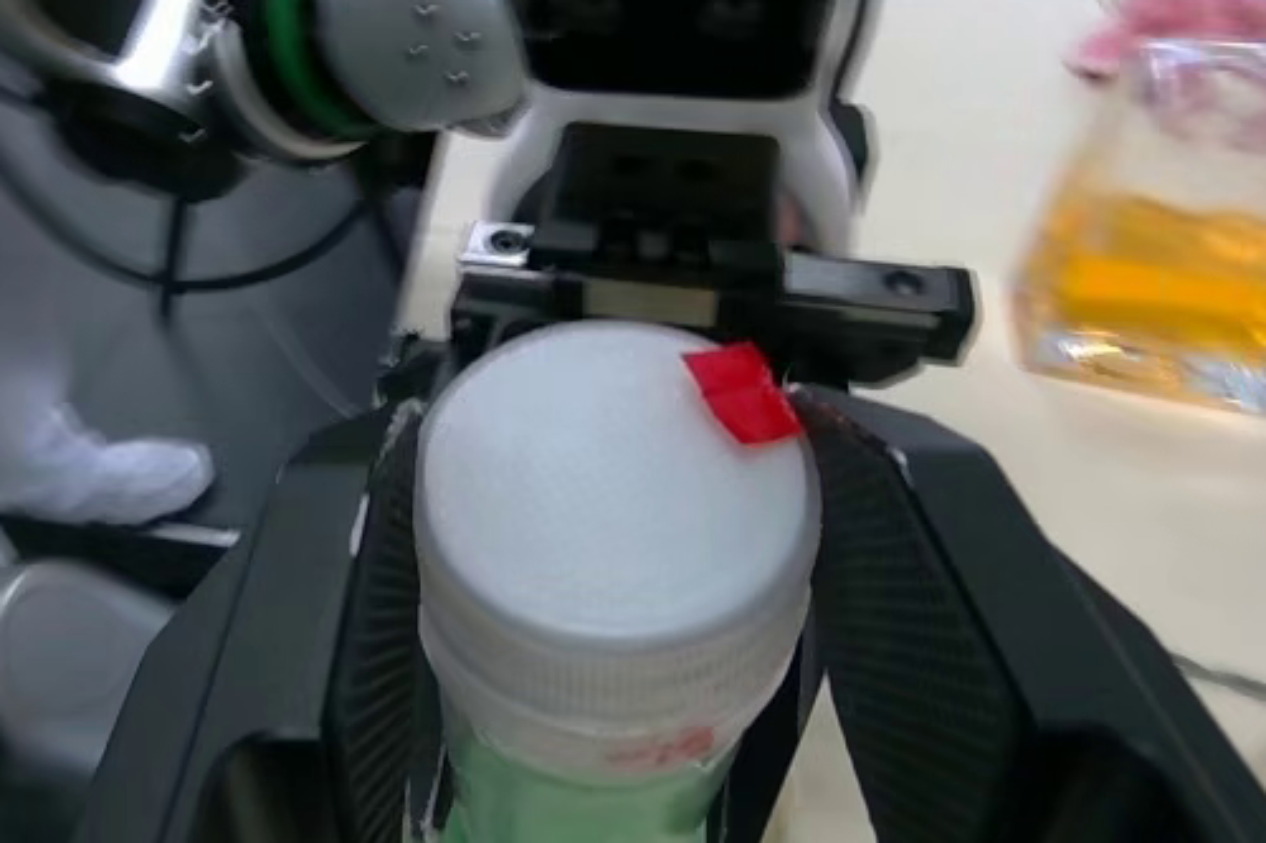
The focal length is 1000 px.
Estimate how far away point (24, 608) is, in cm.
42.3
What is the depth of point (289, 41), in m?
0.293
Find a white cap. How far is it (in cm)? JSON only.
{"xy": [621, 553], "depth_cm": 8.5}
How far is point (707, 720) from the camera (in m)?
0.092
